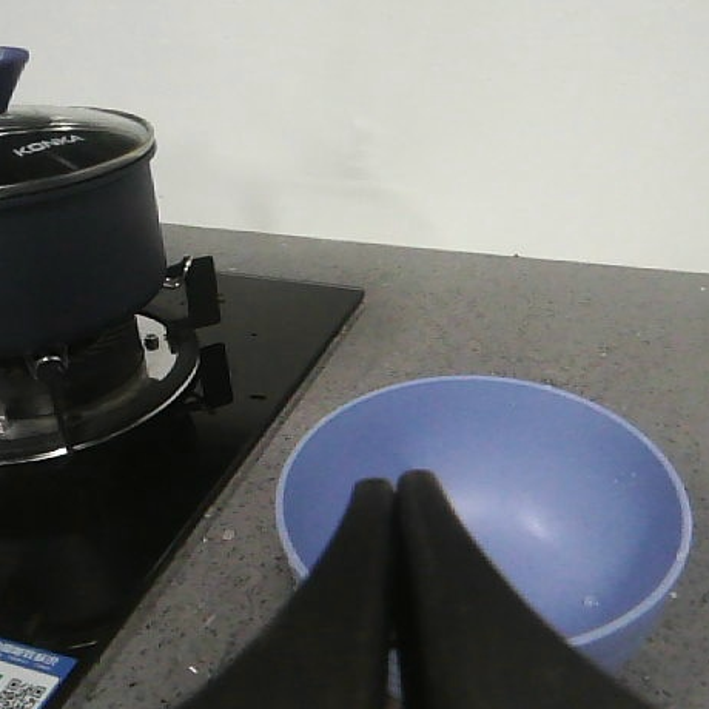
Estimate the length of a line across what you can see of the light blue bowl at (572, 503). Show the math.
Real span ≈ 14.6 cm
Edge pixels: (299, 443), (685, 561)
Span in pixels = √((685 - 299)² + (561 - 443)²) = 404 px
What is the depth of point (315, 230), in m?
0.687
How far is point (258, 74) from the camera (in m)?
0.628
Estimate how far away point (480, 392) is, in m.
0.345
